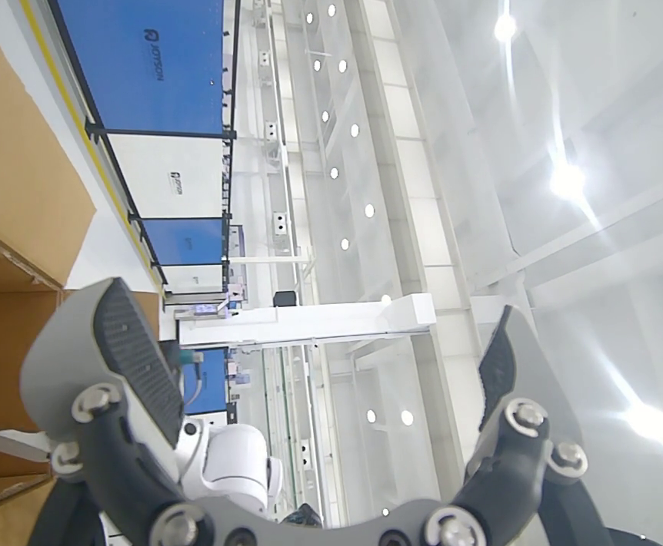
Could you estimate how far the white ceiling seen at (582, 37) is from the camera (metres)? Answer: 3.97 m
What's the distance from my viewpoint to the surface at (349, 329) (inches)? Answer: 239 in
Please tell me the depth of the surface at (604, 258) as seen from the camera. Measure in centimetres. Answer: 393 cm
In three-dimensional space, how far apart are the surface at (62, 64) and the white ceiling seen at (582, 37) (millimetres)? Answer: 4889 mm
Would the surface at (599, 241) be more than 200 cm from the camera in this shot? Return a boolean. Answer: true
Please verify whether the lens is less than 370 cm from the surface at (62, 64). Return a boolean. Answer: true
